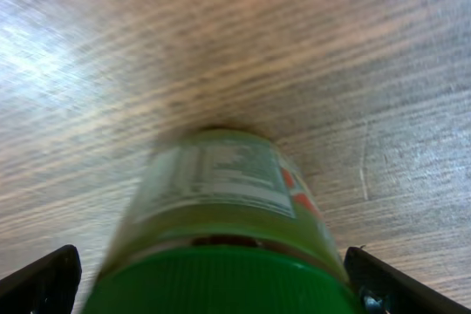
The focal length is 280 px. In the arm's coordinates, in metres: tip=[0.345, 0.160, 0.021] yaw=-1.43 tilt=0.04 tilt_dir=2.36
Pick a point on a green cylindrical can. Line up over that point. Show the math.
Green cylindrical can: at (222, 249)
Where the gripper would land: (213, 201)
Offset right in the picture ~ 0.004 m
Offset up in the picture ~ 0.029 m (measured in the arm's xy plane; from this camera angle, the point appears below the landing spot)
Picture right, in the arm's axes = (cos(yaw), sin(yaw)) = (cos(-1.43), sin(-1.43)) = (0.140, -0.990)
Picture up, in the arm's axes = (-sin(yaw), cos(yaw)) = (0.990, 0.140)
Move = offset right * picture right + offset up * picture up = 0.004 * (0.140, -0.990) + 0.029 * (0.990, 0.140) = (0.029, 0.000) m
Goal = tip + move = (0.345, 0.160) + (0.029, 0.000) = (0.374, 0.160) m
Length of the move = sqrt(0.029**2 + 0.000**2) = 0.029 m
Lined up to begin with (within 0.02 m)? 0.029 >= 0.02, so no
